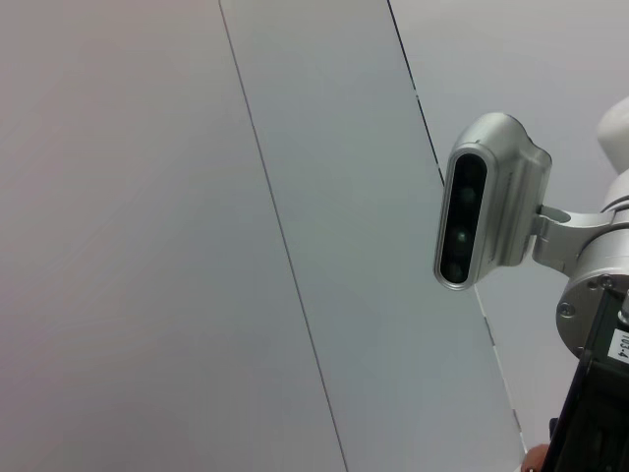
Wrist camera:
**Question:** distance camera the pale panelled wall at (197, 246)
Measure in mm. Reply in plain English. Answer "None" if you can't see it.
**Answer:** Close to 575 millimetres.

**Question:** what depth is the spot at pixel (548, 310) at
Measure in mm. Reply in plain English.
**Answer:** It's 855 millimetres away.

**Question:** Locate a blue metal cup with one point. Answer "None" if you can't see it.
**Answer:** None

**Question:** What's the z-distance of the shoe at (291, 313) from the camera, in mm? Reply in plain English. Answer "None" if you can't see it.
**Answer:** None

